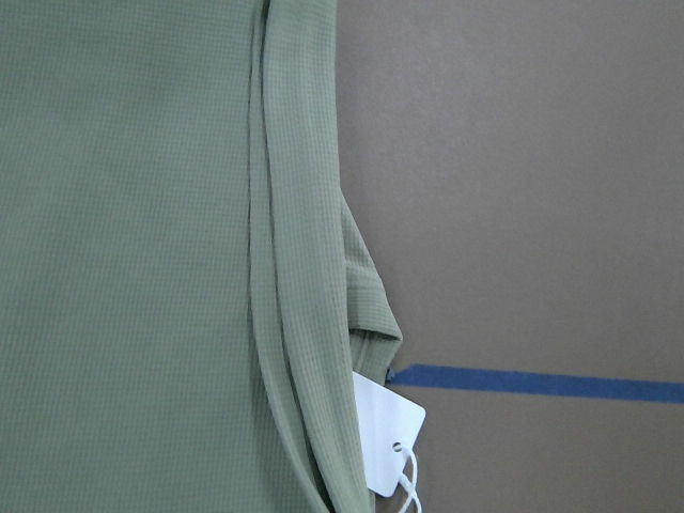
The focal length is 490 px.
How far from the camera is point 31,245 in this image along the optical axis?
20.4 centimetres

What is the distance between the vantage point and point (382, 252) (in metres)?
0.23

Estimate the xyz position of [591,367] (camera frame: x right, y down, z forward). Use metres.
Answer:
(0.120, 0.054, 0.240)

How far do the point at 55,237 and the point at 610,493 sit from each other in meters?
0.27

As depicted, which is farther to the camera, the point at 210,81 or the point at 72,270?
the point at 210,81

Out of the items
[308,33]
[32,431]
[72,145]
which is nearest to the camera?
[32,431]

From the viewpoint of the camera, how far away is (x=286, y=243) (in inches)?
8.64

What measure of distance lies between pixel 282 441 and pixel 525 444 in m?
0.11

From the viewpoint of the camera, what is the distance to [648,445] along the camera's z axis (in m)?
0.24

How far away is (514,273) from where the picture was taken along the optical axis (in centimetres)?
24.1

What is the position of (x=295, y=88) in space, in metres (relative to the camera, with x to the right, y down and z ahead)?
(-0.023, -0.080, 0.238)

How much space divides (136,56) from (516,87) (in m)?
0.19

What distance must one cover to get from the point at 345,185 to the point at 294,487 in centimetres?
13.4

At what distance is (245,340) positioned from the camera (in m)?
0.21

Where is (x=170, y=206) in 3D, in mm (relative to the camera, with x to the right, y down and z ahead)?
(-76, -21, 217)

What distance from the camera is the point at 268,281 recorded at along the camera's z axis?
0.22 m

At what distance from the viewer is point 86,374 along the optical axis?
0.20 m

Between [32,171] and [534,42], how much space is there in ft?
0.84

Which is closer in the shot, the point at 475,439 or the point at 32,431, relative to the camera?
the point at 32,431

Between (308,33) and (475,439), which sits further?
(308,33)

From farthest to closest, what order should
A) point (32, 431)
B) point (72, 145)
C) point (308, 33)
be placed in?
point (308, 33)
point (72, 145)
point (32, 431)

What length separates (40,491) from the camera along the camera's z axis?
18.8 cm

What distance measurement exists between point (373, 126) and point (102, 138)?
125 mm
